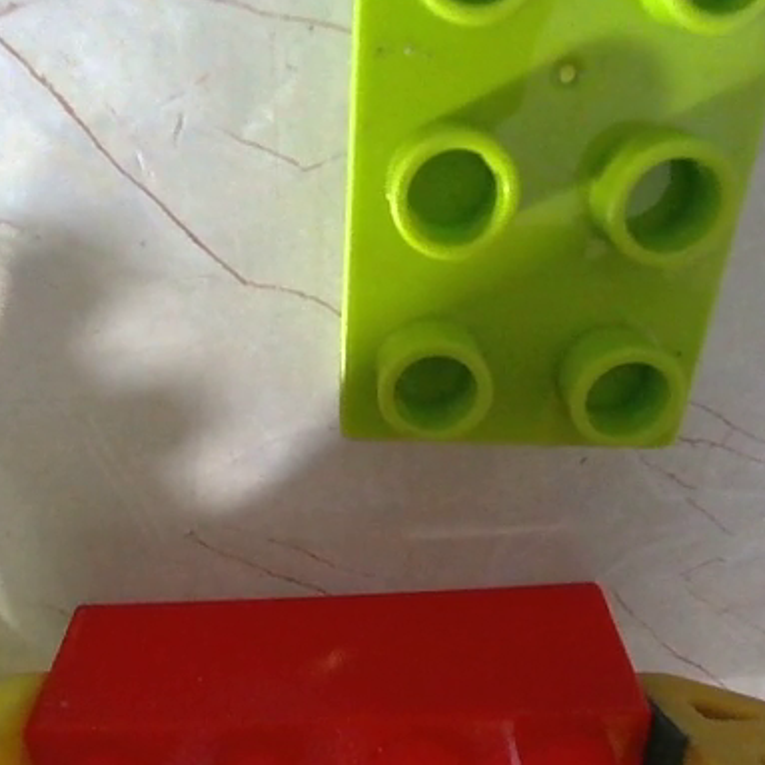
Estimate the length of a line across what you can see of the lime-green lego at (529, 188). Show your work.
Real span ≈ 3.0 cm
Opposite edges: (349, 183), (744, 196)
Span in pixels = √((744 - 349)² + (196 - 183)²) = 395 px
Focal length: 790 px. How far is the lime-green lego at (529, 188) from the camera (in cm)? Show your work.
Distance = focal length · real span / span in pixels = 790 · 3.0 / 395 = 6.0 cm
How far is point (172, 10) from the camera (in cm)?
6.4
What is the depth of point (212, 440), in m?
0.084
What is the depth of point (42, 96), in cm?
6.7
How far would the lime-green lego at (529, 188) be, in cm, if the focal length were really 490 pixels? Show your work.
Distance = focal length · real span / span in pixels = 490 · 3.0 / 395 = 3.7 cm
